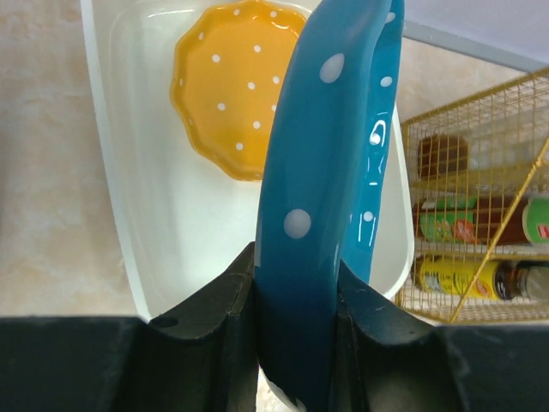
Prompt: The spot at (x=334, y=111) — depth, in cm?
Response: 9.3 cm

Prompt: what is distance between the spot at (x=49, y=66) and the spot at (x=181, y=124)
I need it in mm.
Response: 126 mm

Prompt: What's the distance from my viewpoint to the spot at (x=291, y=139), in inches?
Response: 3.8 in

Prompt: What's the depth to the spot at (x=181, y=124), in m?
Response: 0.380 m

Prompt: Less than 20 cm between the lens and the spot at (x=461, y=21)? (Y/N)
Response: N

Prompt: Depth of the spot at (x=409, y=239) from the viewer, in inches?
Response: 14.9 in

